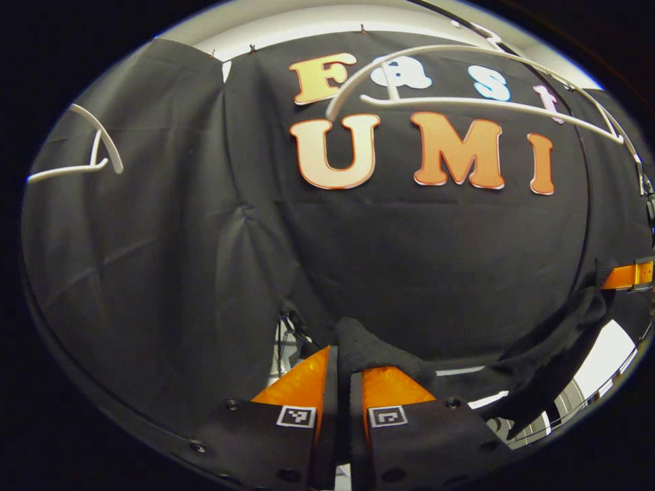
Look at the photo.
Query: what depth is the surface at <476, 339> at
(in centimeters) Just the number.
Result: 78.7
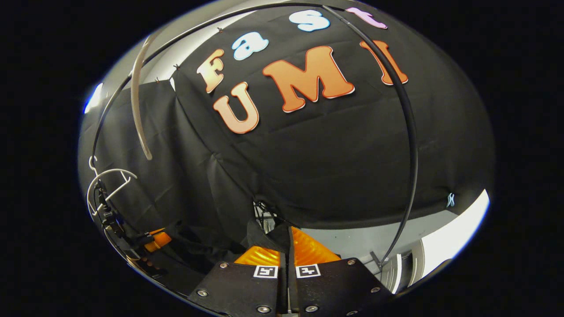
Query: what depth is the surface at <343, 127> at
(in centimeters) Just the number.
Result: 62.2
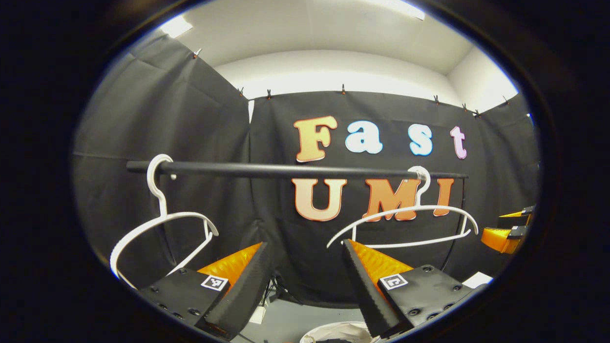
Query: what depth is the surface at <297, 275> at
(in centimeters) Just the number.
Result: 94.6
